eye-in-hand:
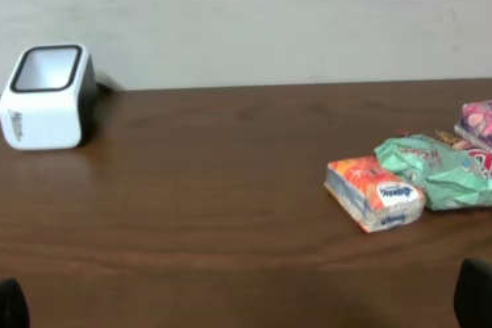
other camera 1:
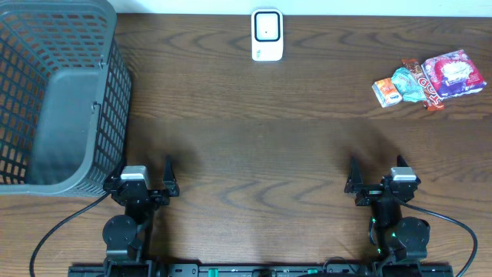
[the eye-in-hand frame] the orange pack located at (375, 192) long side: 8 cm
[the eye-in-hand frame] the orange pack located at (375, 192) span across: 5 cm
